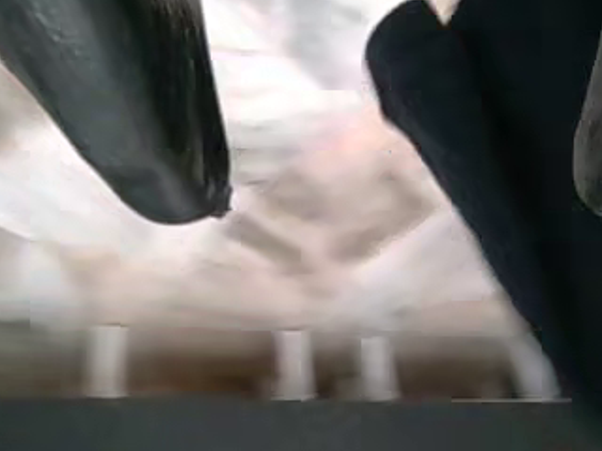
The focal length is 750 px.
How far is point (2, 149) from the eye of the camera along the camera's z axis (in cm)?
114.0

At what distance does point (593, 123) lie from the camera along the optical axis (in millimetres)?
99

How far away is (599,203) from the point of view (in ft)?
0.355

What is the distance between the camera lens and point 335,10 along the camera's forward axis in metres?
0.993

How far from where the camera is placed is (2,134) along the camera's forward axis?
3.661 feet

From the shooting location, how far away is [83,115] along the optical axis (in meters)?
0.071

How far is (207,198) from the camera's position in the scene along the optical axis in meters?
0.097
